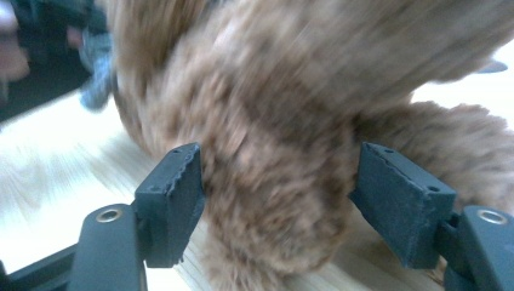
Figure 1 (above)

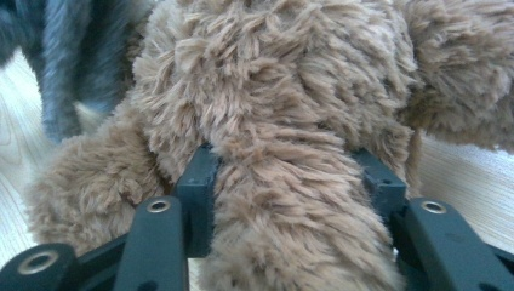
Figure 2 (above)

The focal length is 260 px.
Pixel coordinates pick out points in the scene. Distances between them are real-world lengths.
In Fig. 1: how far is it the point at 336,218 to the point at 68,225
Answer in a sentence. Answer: The distance separating the point at 336,218 and the point at 68,225 is roughly 22.5 centimetres.
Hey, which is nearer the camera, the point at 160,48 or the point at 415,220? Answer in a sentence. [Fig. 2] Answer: The point at 160,48 and the point at 415,220 differ in depth, and the closer of them is the point at 415,220.
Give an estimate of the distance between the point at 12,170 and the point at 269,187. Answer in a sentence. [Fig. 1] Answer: The point at 12,170 and the point at 269,187 are 36.3 centimetres apart.
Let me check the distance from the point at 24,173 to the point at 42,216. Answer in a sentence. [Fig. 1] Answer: A string stretched from the point at 24,173 to the point at 42,216 would measure 10.2 centimetres.
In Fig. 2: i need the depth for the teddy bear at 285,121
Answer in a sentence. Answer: The scene depth at the teddy bear at 285,121 is 7.6 centimetres.
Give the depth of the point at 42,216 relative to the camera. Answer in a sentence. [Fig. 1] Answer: The estimated depth of the point at 42,216 from the camera is 23.6 centimetres.
